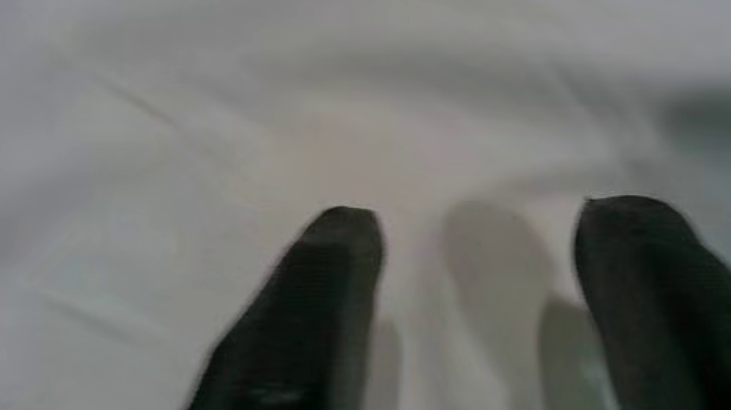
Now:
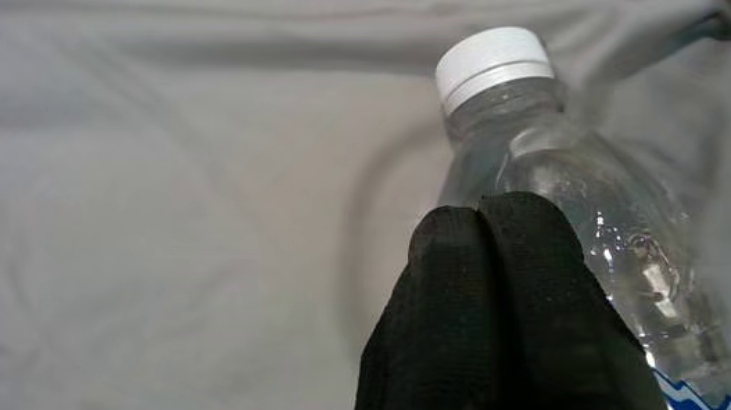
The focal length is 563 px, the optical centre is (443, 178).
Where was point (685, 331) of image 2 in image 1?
out of view
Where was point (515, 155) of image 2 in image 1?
out of view
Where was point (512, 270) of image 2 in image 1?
on the gripper
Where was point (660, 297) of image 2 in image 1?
out of view
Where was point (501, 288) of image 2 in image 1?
on the gripper
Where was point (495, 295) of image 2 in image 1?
on the gripper
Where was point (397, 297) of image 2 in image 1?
on the gripper
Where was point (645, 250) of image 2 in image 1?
out of view
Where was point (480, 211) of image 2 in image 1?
on the gripper
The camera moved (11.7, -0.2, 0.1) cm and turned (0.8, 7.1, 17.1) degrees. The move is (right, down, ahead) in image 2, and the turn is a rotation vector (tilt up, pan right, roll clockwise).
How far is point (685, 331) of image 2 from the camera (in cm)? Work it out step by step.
In image 1: out of view, so can't triangulate
Depth by eye ≈ 11.4 cm
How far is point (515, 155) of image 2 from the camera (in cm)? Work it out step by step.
In image 1: out of view, so can't triangulate
Depth by eye ≈ 13.4 cm
